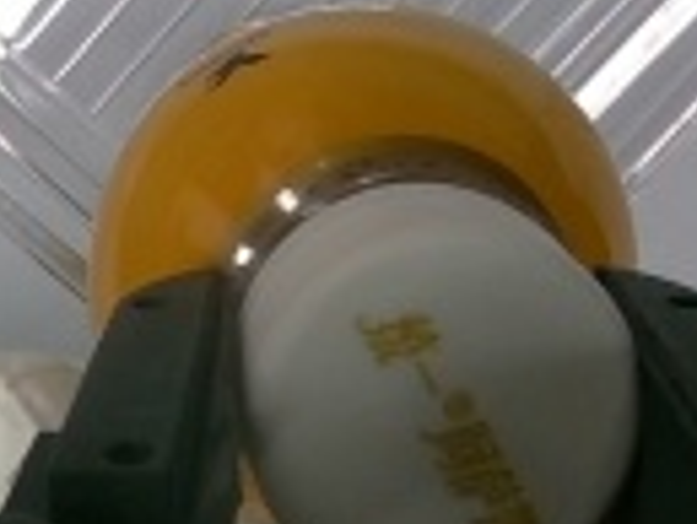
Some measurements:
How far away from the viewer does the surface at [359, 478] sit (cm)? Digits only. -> 9.0
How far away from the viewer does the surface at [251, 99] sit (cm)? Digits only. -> 12.7
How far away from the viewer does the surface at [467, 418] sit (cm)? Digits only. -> 9.0
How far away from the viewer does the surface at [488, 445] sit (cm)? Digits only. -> 9.0
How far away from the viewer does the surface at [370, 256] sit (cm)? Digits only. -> 8.9
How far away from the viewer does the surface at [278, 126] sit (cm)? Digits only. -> 12.5
